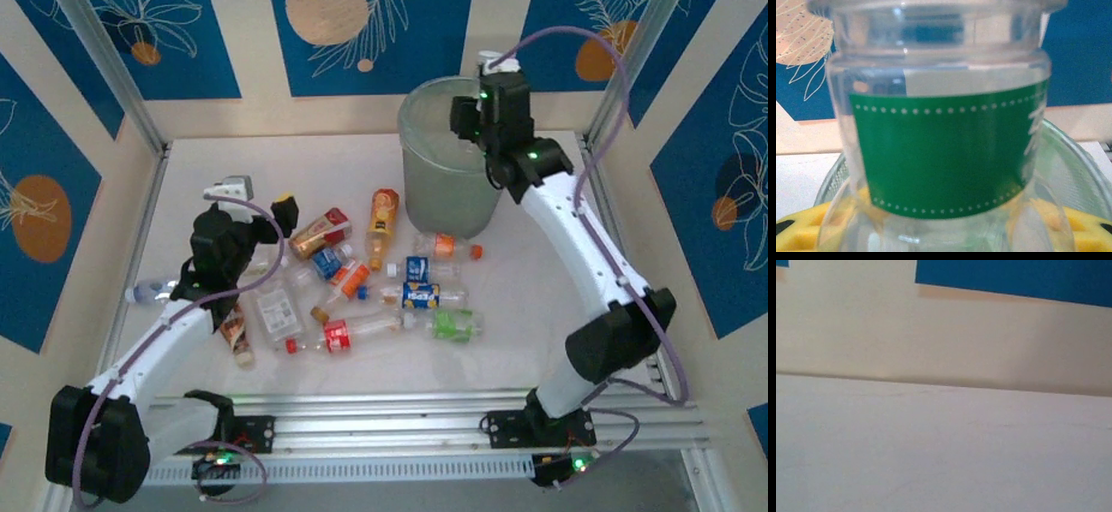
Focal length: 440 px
Q1. Which is at a greater distance from the camera, pixel [1074, 352] or pixel [1011, 469]?
A1. Pixel [1074, 352].

Q2. Does the gap between the lens and pixel [804, 401] exceed 92 cm?
A2. No.

Q3. Work out how far pixel [860, 293] is from the back wall at [980, 349]. I need it in cm.
A3. 15.1 cm.

